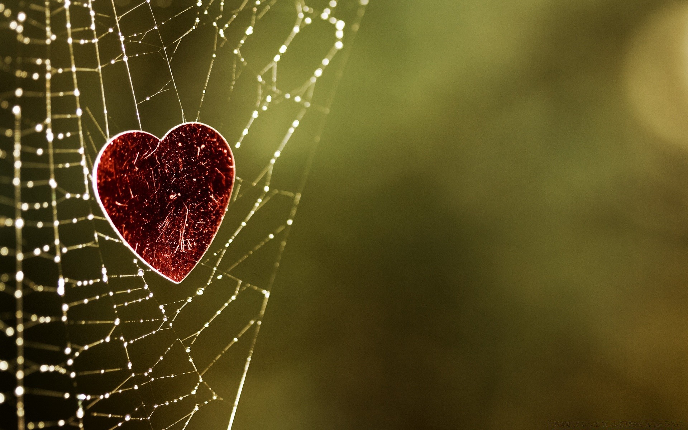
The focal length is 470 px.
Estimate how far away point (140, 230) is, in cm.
5.1
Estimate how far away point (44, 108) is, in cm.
6.6
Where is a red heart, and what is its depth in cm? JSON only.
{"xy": [166, 192], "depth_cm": 5.2}
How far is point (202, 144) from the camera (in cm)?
5.3
